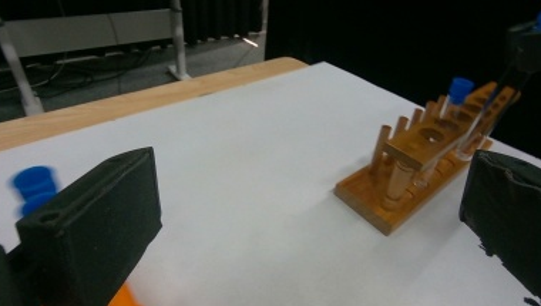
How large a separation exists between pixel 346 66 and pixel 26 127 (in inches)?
42.68

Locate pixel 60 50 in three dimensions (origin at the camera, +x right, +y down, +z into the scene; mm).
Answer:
(-977, -478, 1455)

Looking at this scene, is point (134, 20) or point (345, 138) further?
point (134, 20)

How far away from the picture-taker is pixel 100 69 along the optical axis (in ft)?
6.15

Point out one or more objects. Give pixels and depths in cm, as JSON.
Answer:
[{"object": "wooden rack", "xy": [413, 165], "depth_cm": 23.1}]

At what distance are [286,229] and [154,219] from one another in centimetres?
20.3

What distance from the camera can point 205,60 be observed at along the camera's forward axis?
6.978ft

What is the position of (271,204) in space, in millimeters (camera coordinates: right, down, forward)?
(1, 49, 298)

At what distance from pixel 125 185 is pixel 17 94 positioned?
1.98 metres

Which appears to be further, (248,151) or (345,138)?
(345,138)

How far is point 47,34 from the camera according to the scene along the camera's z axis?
138.7 cm

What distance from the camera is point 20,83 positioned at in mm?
1377

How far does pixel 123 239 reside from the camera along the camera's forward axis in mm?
71

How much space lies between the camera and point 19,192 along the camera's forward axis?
5.47 inches

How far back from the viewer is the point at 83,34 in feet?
4.82

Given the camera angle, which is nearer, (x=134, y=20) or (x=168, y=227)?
(x=168, y=227)

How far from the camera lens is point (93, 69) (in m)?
1.86

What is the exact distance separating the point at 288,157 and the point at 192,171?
108mm
